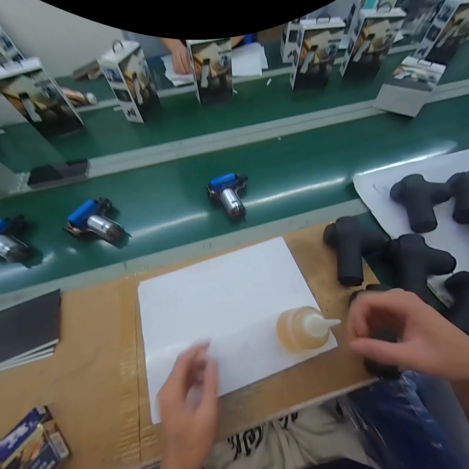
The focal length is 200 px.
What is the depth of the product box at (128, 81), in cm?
65.7
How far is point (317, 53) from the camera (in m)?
0.685
